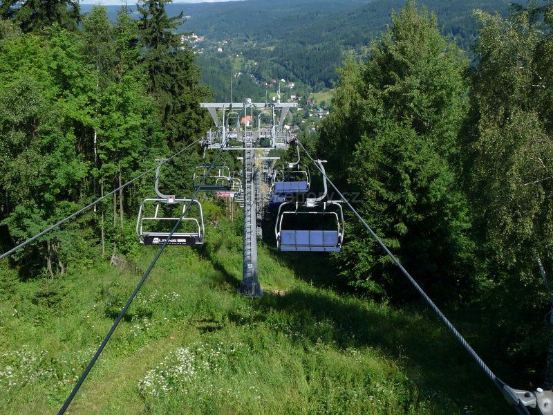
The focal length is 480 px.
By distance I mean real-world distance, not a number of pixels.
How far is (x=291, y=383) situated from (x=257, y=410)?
1300 millimetres

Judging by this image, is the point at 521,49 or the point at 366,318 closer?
the point at 521,49

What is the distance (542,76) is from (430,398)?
6.59 metres

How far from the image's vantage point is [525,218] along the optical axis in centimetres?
898

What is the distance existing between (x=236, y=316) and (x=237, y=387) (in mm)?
4527

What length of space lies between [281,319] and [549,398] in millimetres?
10330

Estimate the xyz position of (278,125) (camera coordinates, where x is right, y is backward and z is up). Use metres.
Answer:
(0.08, -15.86, 2.71)

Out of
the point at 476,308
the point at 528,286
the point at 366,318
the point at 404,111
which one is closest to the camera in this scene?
the point at 528,286

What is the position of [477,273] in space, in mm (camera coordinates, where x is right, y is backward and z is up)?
(7579, -18125, -2492)

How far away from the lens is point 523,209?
8.98 m

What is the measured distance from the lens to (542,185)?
900 cm

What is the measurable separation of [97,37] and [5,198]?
817 centimetres

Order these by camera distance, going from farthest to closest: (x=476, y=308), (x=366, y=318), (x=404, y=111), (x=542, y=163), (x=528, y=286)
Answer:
(x=404, y=111), (x=476, y=308), (x=366, y=318), (x=528, y=286), (x=542, y=163)

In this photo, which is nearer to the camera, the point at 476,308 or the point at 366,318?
the point at 366,318

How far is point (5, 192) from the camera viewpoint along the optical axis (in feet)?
57.1

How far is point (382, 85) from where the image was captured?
25.1 m

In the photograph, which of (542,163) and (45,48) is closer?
(542,163)

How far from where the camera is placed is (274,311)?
14.0 m

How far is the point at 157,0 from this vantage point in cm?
2800

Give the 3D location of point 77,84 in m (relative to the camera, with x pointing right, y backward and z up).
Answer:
(-7.55, -18.25, 4.69)

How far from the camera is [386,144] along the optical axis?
63.2 ft

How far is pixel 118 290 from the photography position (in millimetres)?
16406

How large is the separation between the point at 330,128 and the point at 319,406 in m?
27.7
